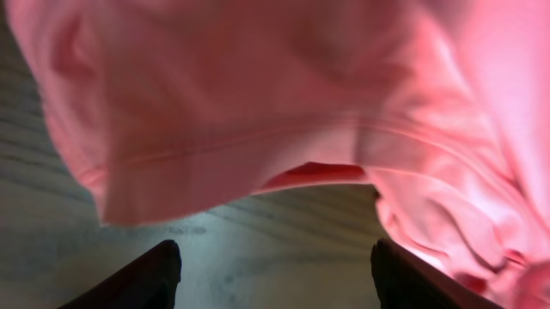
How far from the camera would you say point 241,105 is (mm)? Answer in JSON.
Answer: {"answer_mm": 115}
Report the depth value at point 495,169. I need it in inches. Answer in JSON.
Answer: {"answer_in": 6.1}
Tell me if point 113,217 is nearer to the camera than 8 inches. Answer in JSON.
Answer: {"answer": true}
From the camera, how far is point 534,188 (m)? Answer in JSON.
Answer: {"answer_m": 0.161}
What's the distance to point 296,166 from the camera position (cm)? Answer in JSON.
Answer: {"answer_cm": 13.0}
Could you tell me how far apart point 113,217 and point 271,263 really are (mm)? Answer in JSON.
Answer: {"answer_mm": 82}
